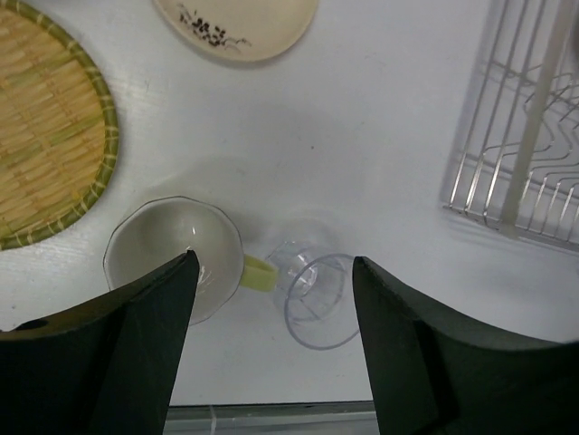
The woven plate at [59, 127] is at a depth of 26.6 centimetres.
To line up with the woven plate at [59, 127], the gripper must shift left.
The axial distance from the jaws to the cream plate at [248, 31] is 24.8 centimetres.
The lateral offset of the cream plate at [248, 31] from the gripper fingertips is 3.3 centimetres left.
